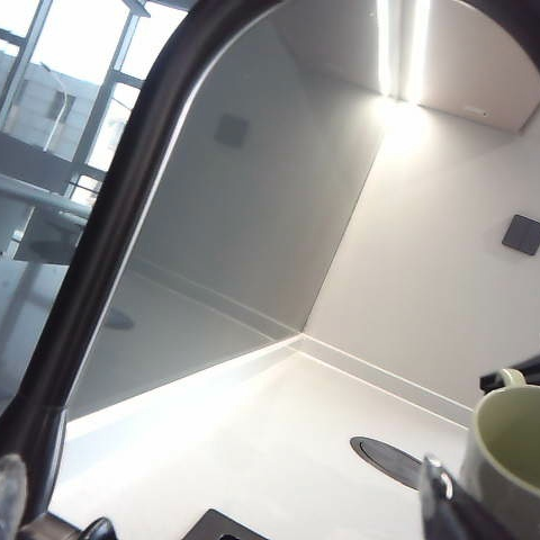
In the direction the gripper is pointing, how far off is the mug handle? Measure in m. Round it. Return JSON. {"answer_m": 0.24}
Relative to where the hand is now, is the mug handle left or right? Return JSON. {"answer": "right"}
